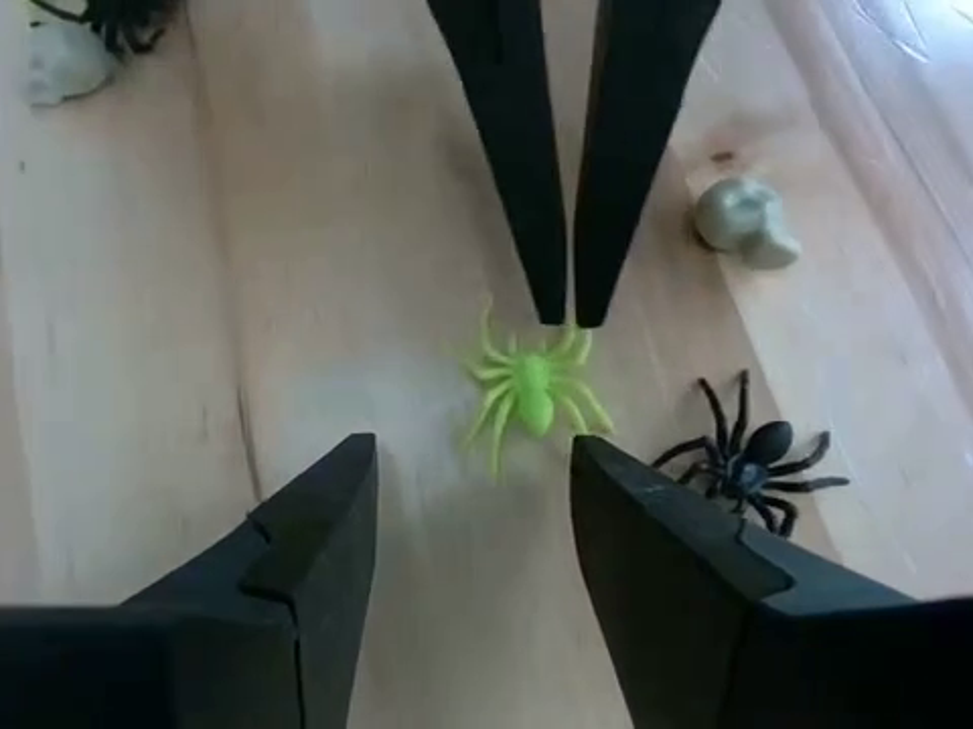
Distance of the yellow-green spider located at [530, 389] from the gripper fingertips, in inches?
0.7 inches
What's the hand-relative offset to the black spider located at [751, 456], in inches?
1.8 inches to the right, then 0.0 inches up, then 0.2 inches forward
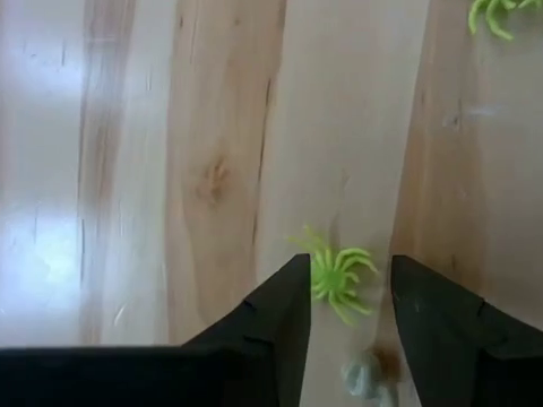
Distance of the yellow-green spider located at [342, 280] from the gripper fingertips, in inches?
0.3 inches
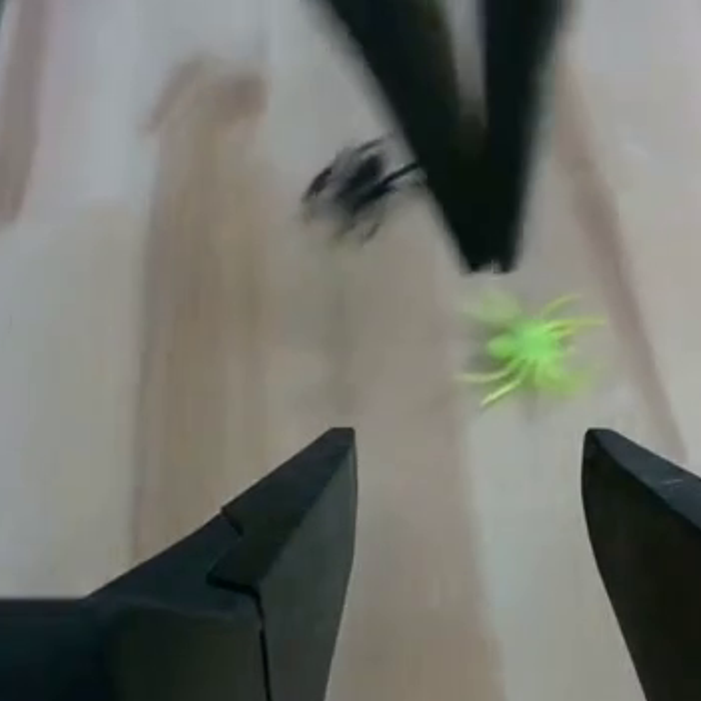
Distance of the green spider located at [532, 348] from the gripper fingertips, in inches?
2.0 inches
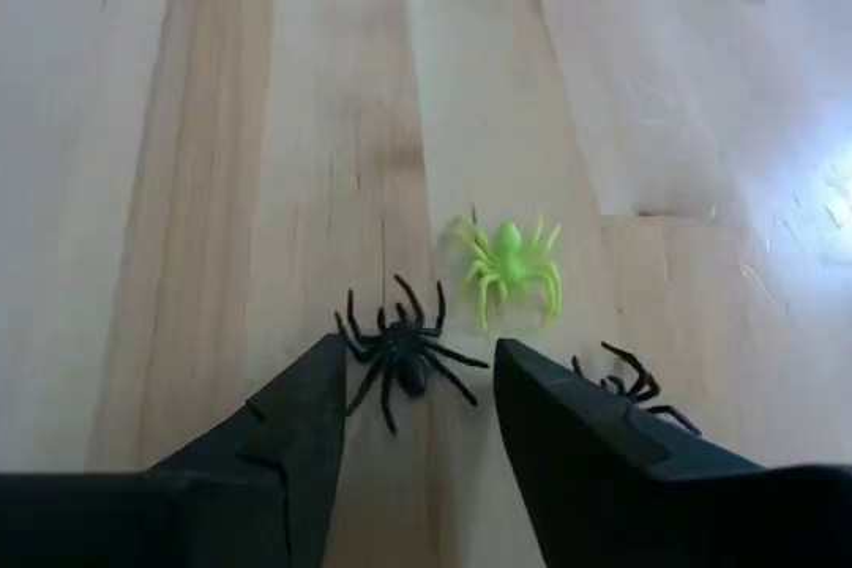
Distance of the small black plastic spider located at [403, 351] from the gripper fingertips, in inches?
0.3 inches
